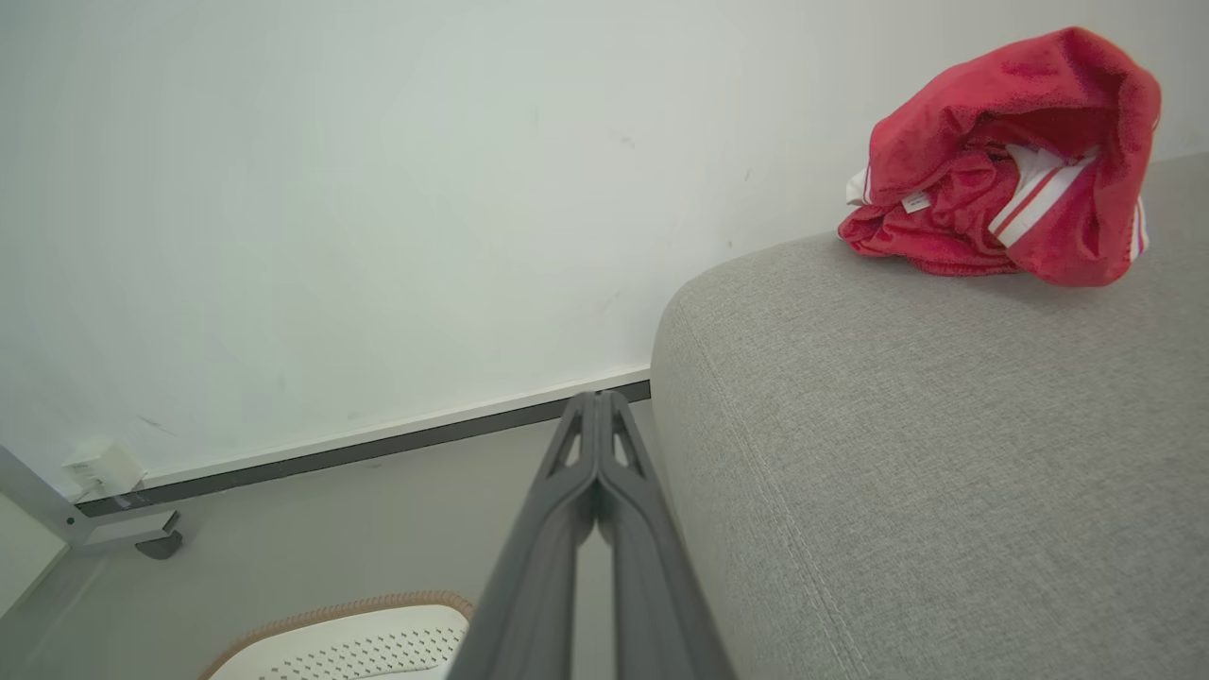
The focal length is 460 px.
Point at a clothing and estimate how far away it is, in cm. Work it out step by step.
Position in the image: (1001, 178)
Edge pixels: (988, 274), (1013, 44)
Span in the image = √((1013 - 988)² + (274 - 44)²) = 231 px
Physical span ≈ 13.4 cm
Depth = focal length · physical span / span in the image = 460 · 13.4 / 231 = 26.7 cm
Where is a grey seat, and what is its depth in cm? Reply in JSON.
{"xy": [897, 426], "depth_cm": 23.4}
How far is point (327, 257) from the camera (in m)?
0.653
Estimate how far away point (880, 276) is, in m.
0.334
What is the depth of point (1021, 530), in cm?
17.5
